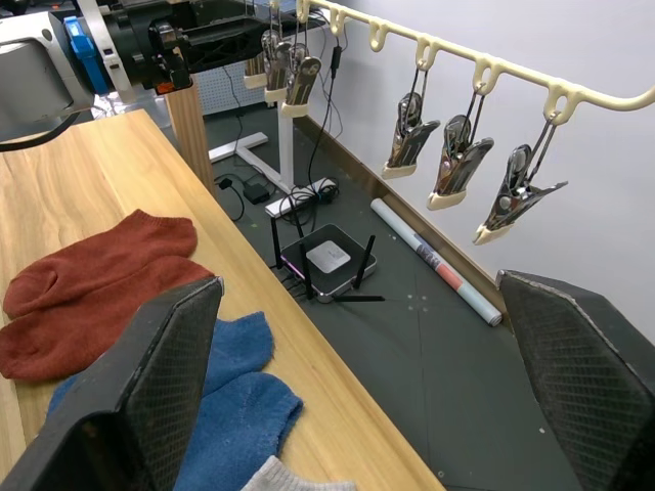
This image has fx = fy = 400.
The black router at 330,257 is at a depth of 128 cm.
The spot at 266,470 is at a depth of 27 cm.
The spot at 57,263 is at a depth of 41 cm.
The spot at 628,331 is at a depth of 7 cm.
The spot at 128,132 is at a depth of 62 cm.
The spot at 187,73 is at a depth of 27 cm.
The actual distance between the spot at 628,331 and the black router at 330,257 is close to 121 cm.
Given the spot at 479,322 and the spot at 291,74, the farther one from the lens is the spot at 479,322.
